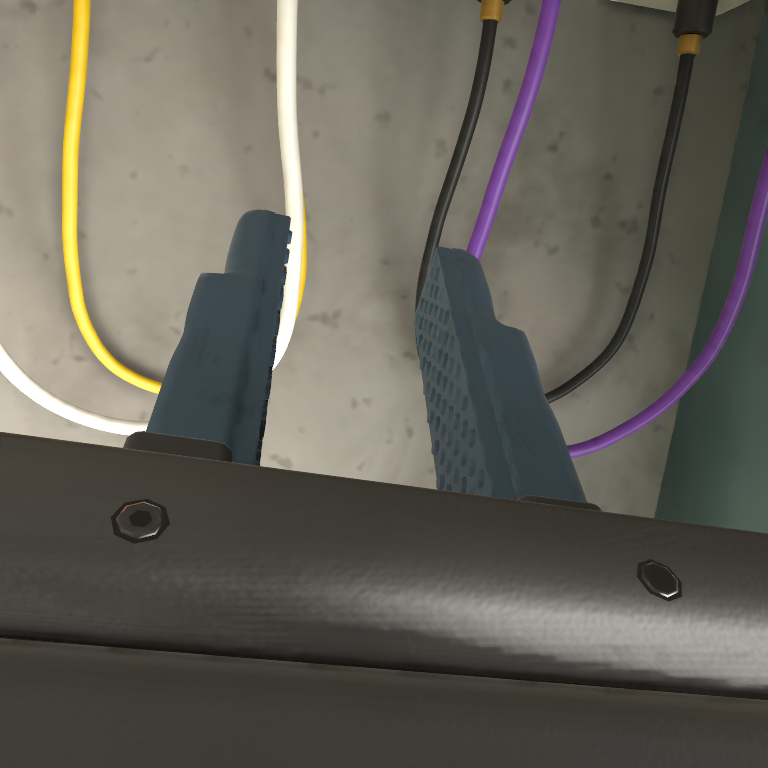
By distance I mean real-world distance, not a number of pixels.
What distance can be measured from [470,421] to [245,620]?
0.192 feet

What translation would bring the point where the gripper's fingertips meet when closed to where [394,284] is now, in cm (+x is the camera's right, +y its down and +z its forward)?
(1.2, -2.6, 19.9)

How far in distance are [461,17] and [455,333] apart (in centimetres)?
26.4

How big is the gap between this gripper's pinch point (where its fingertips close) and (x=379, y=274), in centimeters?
19.9

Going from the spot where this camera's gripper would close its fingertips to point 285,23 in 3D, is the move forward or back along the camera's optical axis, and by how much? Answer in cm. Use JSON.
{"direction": "forward", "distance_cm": 4.8}

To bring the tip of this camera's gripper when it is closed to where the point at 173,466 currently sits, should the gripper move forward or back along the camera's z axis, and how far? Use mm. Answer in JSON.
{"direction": "back", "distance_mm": 86}

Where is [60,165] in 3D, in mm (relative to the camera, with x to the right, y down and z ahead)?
(-151, -102, 313)

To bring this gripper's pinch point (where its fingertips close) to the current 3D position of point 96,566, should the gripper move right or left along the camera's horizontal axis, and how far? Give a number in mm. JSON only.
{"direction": "left", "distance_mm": 17}

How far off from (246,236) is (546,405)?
0.213ft

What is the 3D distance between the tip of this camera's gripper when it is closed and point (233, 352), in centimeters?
5.7

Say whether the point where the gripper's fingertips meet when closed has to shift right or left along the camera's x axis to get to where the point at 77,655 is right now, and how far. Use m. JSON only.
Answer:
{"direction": "left", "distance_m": 0.016}

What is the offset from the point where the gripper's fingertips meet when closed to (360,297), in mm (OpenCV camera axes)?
(-6, -19, 198)

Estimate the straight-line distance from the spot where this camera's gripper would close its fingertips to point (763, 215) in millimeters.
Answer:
177

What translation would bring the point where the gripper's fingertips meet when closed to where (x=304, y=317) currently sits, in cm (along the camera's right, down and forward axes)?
(-3.5, -0.9, 19.6)

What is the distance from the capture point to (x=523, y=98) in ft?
0.71

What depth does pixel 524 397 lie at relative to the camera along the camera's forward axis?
10.9cm

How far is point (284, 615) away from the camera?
0.06 meters

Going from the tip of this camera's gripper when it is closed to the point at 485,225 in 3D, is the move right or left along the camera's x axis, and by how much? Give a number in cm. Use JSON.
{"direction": "right", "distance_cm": 4.2}

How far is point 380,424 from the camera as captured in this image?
367 millimetres

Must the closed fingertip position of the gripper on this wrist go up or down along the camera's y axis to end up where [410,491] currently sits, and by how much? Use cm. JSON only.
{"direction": "down", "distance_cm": 3.7}
